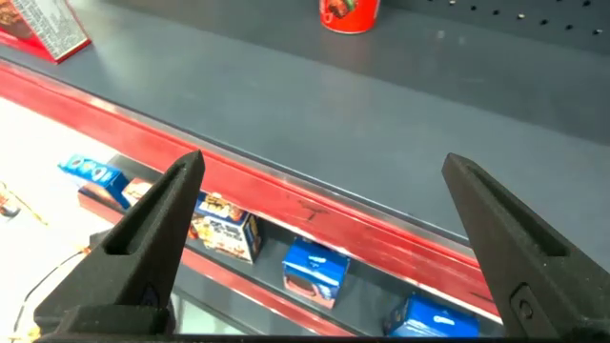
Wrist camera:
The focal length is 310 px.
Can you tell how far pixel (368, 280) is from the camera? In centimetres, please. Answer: roughly 58.8 cm
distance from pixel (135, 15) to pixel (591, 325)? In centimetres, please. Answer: roughly 50.8 cm
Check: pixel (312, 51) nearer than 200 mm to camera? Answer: no
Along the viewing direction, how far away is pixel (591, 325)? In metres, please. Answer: roughly 0.061 m
